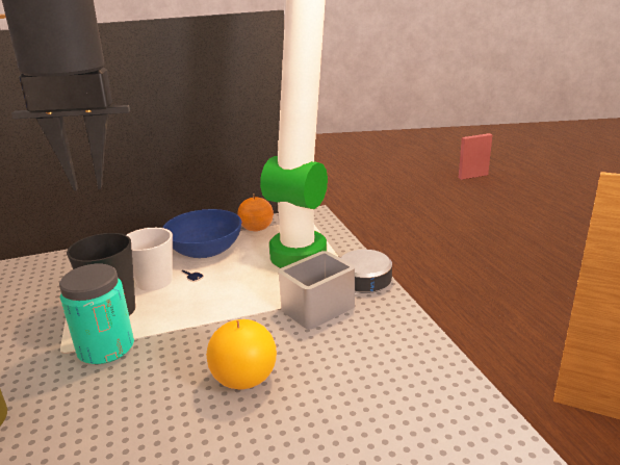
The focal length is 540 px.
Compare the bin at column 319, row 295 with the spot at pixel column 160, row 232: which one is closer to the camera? the bin at column 319, row 295
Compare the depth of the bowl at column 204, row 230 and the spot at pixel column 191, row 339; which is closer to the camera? the spot at pixel column 191, row 339
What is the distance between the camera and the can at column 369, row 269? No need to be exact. approximately 81 centimeters
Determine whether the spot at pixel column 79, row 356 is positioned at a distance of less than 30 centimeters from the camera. nope
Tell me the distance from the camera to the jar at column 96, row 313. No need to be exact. approximately 65 centimeters
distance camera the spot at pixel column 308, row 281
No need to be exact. approximately 80 centimeters
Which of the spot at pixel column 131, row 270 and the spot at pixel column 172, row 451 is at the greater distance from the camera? the spot at pixel column 131, row 270
